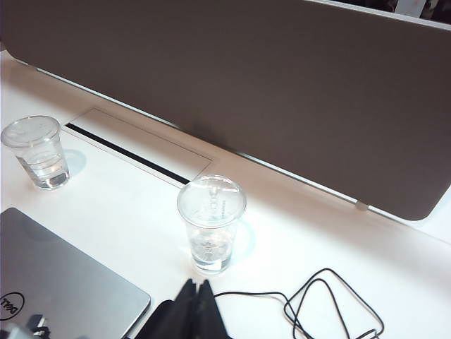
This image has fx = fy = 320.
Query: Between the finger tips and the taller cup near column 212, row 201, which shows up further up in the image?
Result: the taller cup near column 212, row 201
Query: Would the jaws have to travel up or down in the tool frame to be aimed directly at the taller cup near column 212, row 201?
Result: down
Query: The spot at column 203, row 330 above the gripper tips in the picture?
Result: no
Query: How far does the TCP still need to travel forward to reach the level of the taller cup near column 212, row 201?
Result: 0.289 metres
